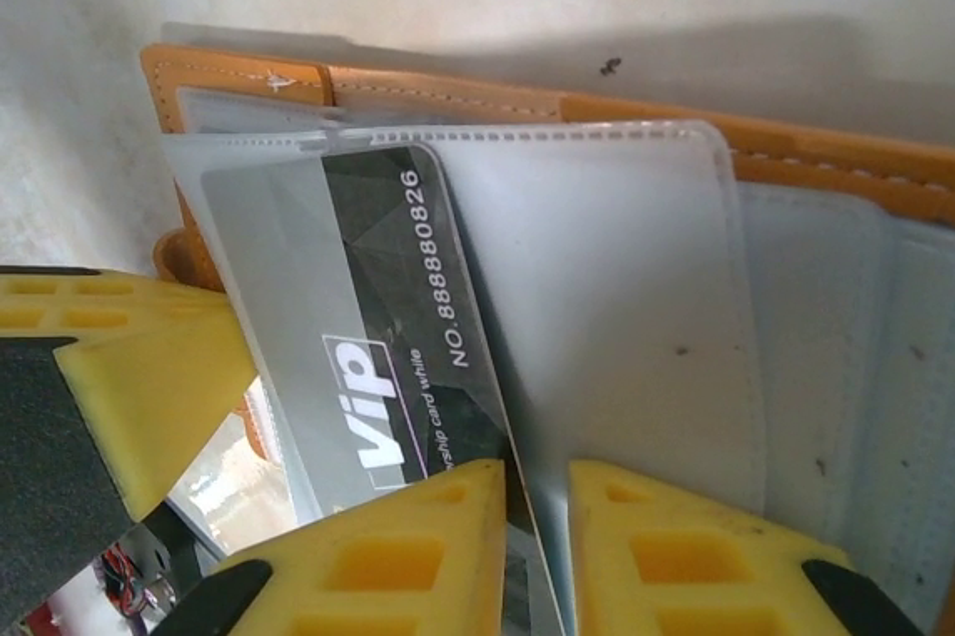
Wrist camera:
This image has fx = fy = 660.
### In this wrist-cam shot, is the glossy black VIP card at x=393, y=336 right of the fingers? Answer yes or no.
no

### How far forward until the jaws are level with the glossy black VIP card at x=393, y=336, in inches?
The fingertips would come level with the glossy black VIP card at x=393, y=336 after a forward move of 0.5 in.

